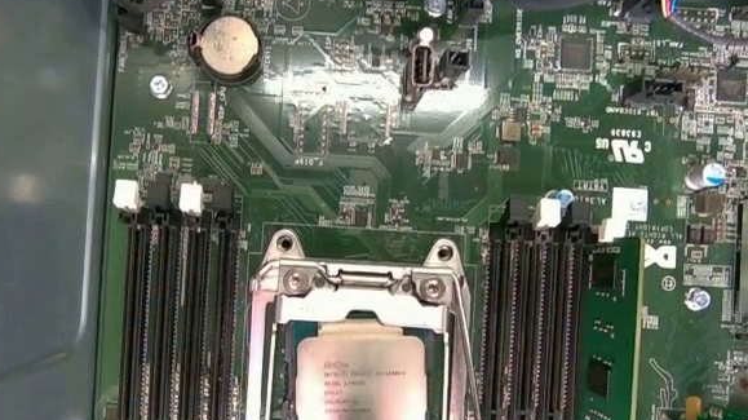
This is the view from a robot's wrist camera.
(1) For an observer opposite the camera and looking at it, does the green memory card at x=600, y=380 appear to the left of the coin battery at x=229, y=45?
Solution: yes
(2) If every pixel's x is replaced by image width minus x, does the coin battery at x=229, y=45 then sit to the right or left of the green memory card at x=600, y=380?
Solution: right
